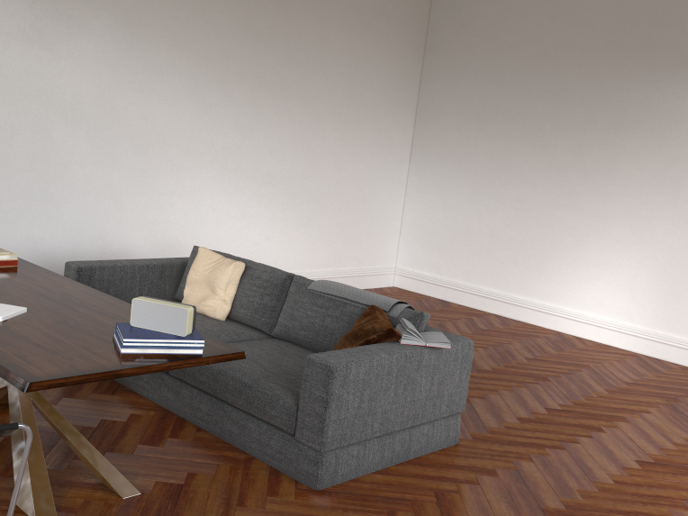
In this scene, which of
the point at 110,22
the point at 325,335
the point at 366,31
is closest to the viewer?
the point at 325,335

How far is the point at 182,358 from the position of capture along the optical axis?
3251 mm

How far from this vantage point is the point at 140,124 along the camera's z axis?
6834 mm

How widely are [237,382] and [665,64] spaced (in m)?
5.49

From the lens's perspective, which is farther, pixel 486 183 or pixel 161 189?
pixel 486 183

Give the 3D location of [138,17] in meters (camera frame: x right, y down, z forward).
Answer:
(-1.73, -2.02, 6.63)

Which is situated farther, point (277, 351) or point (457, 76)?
point (457, 76)

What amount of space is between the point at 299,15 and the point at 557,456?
506cm

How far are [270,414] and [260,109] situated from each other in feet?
14.3

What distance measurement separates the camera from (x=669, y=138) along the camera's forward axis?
7649 millimetres

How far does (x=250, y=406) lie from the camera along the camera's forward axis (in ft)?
13.8

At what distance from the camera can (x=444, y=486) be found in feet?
13.7

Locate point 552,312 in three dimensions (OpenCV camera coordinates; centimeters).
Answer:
(217, 57, 846)

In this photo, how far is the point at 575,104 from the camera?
8251 mm

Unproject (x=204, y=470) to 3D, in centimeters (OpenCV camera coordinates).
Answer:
(-70, 107, 397)

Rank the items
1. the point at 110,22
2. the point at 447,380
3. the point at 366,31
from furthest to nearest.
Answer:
the point at 366,31, the point at 110,22, the point at 447,380

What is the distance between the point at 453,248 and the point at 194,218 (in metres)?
3.25

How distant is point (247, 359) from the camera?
15.1 feet

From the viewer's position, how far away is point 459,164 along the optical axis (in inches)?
362

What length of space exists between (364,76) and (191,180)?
2533 millimetres

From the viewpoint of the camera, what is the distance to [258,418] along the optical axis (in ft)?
13.9

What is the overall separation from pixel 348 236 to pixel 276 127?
171cm
